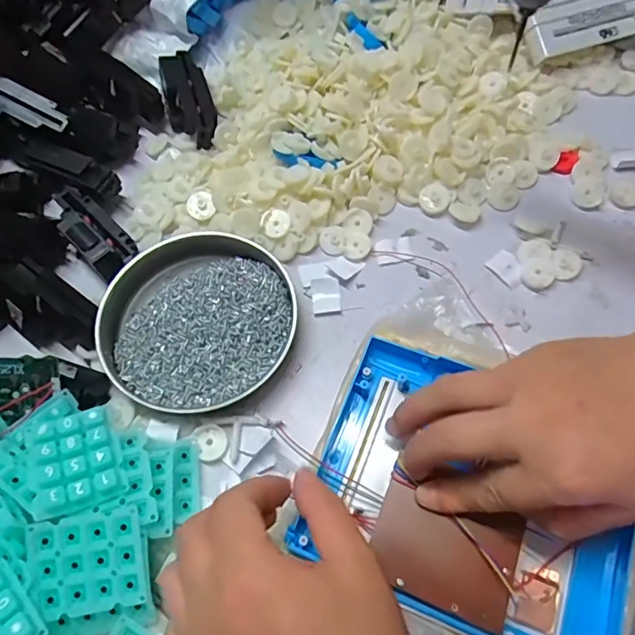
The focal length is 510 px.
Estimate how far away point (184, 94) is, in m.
0.438
